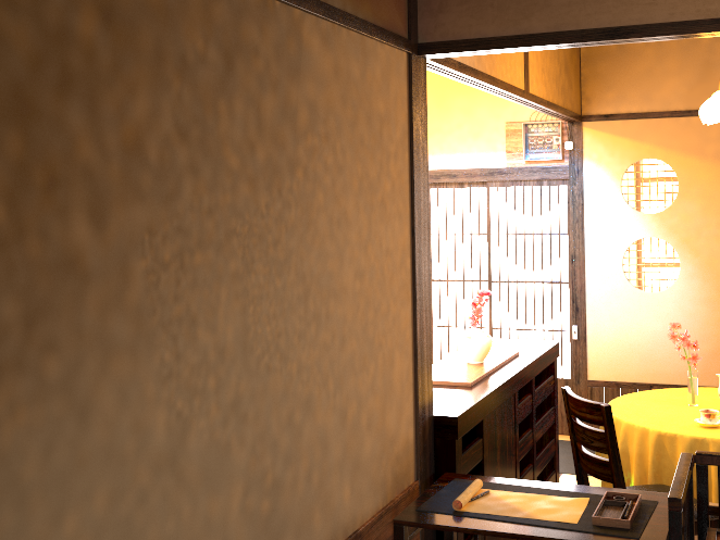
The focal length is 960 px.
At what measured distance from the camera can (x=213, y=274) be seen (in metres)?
2.43

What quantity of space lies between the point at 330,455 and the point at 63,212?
1.48 meters

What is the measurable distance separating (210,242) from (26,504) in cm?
81

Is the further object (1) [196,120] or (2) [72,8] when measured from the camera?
(1) [196,120]

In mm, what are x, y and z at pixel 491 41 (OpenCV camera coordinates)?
(511, -890, 3702)

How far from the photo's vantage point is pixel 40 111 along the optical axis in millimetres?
1834

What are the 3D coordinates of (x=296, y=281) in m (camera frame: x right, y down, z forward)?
(-0.19, 0.03, 2.87)

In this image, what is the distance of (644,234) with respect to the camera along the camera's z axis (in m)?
7.30

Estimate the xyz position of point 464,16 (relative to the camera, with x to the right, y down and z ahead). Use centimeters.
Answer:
(41, -100, 374)

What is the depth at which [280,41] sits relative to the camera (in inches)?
108

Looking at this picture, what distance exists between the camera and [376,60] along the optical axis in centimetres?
345

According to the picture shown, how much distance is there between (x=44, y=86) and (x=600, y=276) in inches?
242

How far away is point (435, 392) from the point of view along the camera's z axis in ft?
14.7

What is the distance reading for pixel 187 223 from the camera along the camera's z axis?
2.32 m

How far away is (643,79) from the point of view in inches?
284

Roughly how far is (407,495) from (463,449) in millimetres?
544

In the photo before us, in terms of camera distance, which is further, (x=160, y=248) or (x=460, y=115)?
(x=460, y=115)

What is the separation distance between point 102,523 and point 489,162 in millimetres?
6039

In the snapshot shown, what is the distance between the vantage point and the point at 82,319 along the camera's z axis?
197 cm

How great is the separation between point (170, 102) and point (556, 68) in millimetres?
4729

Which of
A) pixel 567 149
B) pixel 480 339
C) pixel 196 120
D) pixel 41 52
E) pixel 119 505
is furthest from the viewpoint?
pixel 567 149

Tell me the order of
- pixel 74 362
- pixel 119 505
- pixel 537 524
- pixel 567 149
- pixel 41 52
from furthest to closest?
pixel 567 149, pixel 537 524, pixel 119 505, pixel 74 362, pixel 41 52

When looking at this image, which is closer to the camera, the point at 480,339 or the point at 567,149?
the point at 480,339
